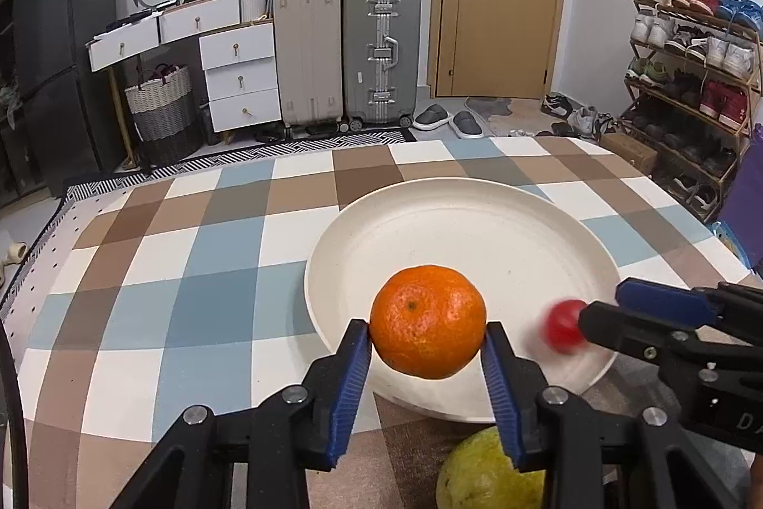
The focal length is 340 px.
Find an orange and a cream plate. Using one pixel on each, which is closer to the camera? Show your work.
Orange: pixel (429, 321), depth ≈ 11.2 cm
Cream plate: pixel (548, 209), depth ≈ 29.3 cm
Comparison: 11.2 < 29.3
Closer to the camera: orange
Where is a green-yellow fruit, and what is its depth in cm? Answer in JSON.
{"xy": [489, 490], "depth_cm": 10.0}
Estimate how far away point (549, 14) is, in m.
2.364
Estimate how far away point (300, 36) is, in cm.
142.2
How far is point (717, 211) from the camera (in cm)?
116.2
